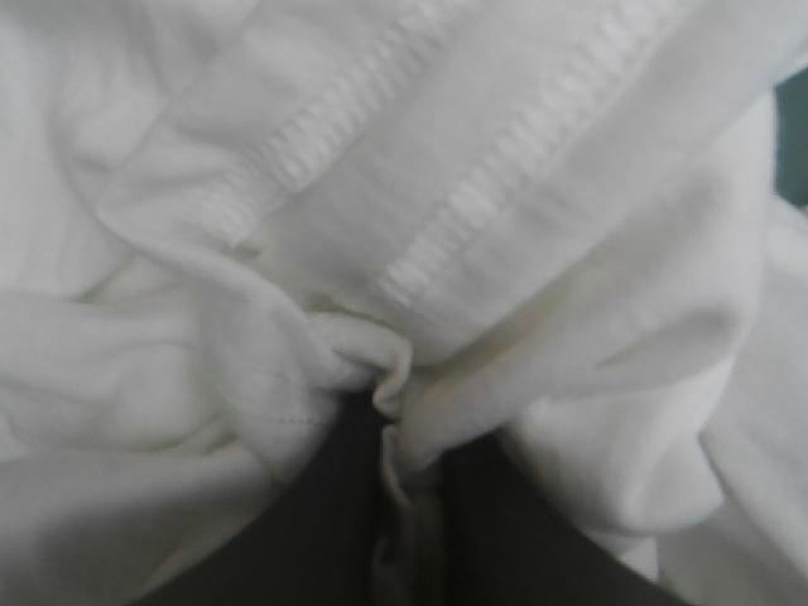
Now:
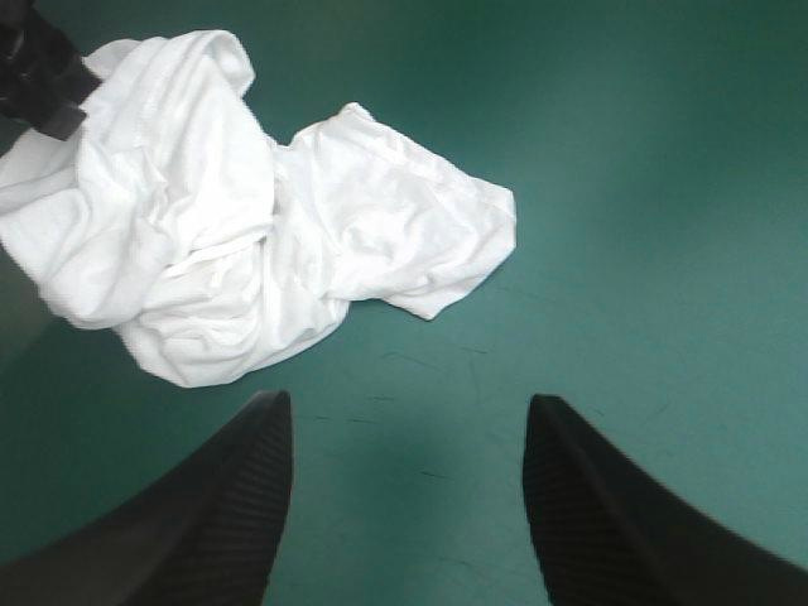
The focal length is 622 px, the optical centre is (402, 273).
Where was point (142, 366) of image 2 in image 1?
out of view
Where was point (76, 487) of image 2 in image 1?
out of view
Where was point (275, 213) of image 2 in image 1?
out of view
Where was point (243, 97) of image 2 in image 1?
out of view
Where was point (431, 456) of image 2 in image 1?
out of view
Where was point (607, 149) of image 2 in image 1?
out of view
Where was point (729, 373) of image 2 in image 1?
out of view
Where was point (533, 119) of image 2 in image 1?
out of view
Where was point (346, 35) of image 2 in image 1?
out of view
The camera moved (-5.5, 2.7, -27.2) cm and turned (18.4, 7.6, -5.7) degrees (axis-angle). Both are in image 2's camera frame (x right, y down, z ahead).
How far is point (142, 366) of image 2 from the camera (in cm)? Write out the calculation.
Same point in image 1: out of view, so can't triangulate
Estimated depth ≈ 37.1 cm
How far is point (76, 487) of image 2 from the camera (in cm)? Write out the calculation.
Same point in image 1: out of view, so can't triangulate
Estimated depth ≈ 36.8 cm
